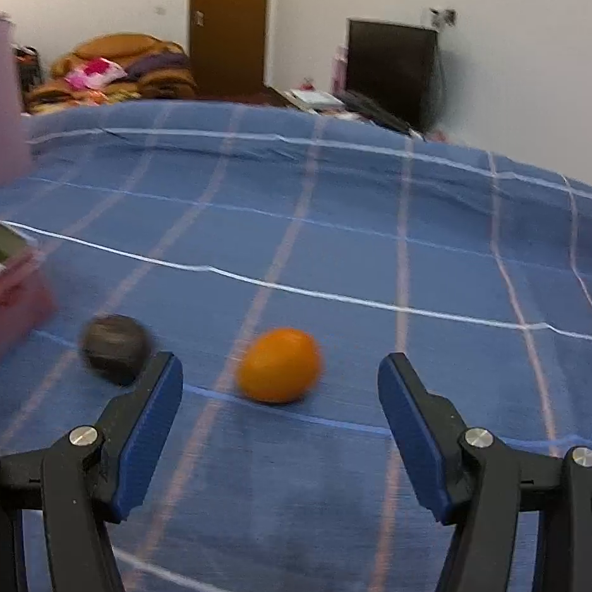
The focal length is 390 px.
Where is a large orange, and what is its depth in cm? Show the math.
Pixel: (278, 369)
Edge pixels: (239, 365), (320, 365)
Size in pixels = 320 - 239 = 81 px
Physical size: about 3.7 cm
Distance = focal length * physical size / size in pixels = 390 * 3.7 / 81 = 17.8 cm
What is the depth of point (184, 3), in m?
3.37
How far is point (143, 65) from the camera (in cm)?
299.9
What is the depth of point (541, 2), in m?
0.81
